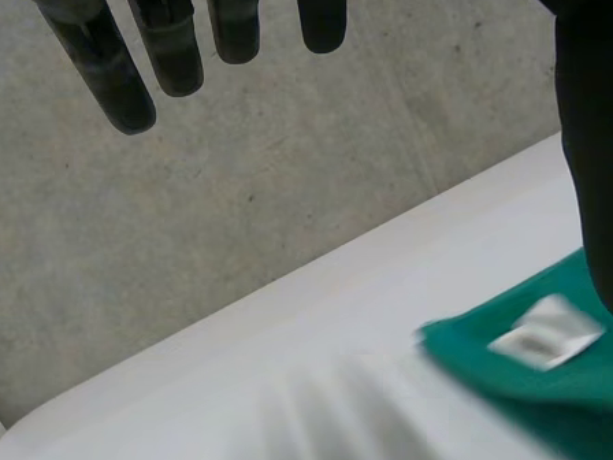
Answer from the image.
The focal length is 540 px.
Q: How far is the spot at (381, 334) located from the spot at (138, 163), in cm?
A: 35.2 cm
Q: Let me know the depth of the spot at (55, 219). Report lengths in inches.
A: 23.5 in
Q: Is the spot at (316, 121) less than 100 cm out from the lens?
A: Yes
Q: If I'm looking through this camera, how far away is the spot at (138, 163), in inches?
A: 23.9 in
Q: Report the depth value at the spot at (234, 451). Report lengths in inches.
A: 13.3 in
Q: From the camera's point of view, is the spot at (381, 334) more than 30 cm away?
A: Yes
